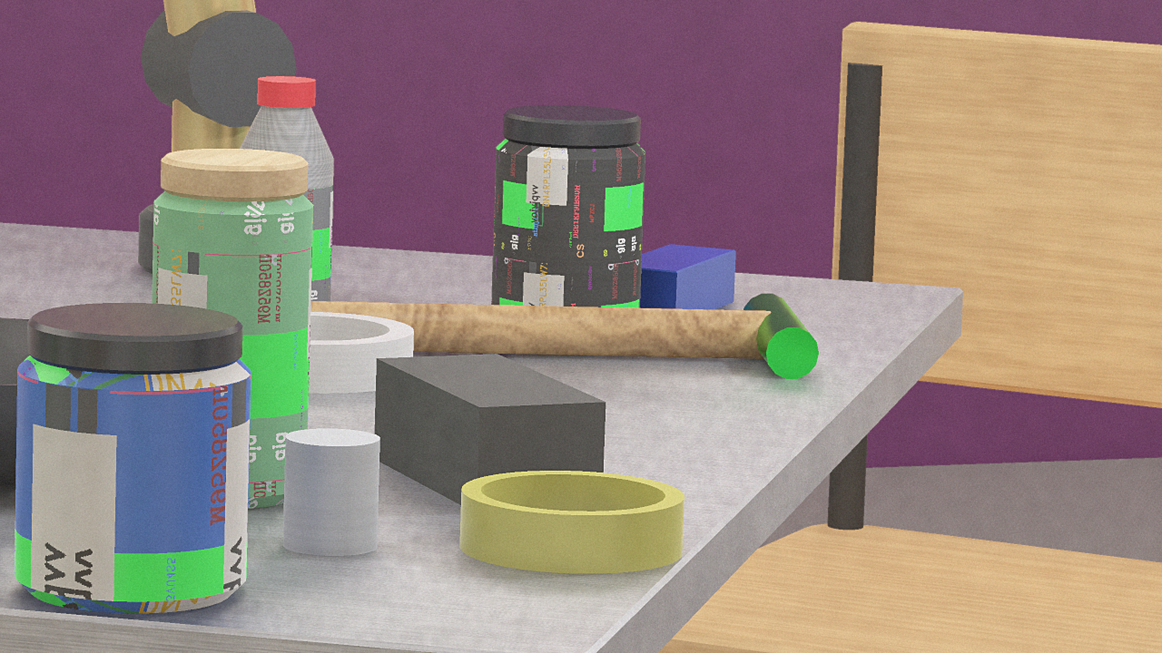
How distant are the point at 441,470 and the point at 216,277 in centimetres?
14.0

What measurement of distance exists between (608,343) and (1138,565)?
116.3 cm

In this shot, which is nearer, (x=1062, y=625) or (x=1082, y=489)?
(x=1062, y=625)

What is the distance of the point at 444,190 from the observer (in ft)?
19.337

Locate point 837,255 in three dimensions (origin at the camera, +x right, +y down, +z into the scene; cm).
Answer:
(19.7, -5.5, 347.3)

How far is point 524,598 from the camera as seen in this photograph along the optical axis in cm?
176.9

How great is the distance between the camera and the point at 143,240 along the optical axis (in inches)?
100.54

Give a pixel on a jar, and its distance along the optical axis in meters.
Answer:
(132, 458), 1.703 meters

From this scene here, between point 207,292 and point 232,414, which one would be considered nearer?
point 232,414

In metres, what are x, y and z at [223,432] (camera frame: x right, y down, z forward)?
(-0.136, 0.040, 1.721)

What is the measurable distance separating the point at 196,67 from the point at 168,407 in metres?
0.830

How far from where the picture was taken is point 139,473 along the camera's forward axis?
1.704 metres

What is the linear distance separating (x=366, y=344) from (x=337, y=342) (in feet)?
0.047

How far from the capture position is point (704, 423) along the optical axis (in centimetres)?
215.3

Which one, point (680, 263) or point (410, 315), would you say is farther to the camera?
point (680, 263)

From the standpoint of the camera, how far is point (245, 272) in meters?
1.897

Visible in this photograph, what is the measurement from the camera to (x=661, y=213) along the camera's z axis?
6001 mm

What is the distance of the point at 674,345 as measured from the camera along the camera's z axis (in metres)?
2.321

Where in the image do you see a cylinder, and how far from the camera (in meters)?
[331,492], 1.828 meters
